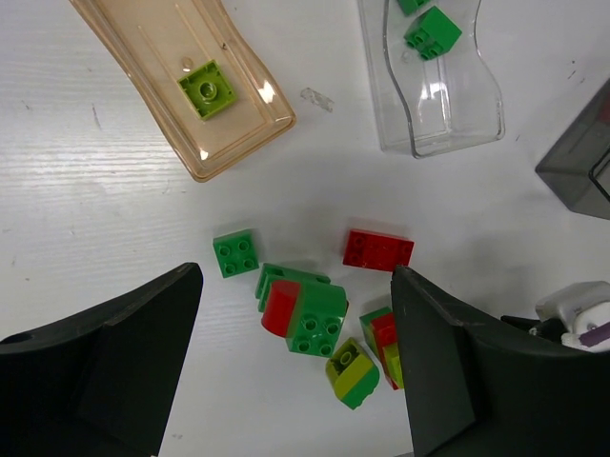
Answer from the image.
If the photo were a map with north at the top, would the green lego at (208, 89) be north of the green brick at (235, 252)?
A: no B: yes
B

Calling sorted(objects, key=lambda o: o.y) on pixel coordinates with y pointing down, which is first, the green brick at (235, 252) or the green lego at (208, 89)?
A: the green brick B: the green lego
B

